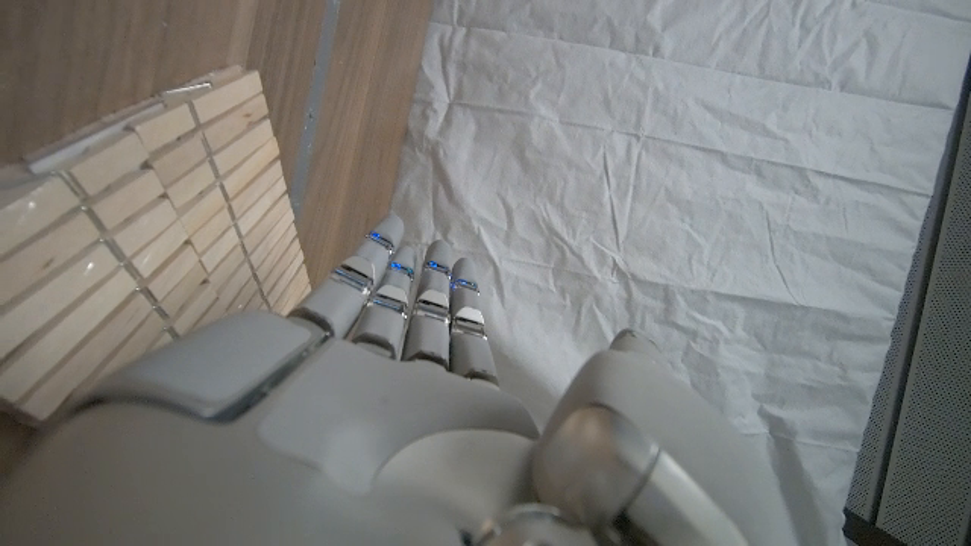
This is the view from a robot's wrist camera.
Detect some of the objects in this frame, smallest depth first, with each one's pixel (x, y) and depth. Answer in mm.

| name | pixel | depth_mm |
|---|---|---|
| wooden slatted panel | [175, 219] | 144 |
| white wrinkled sheet | [745, 187] | 522 |

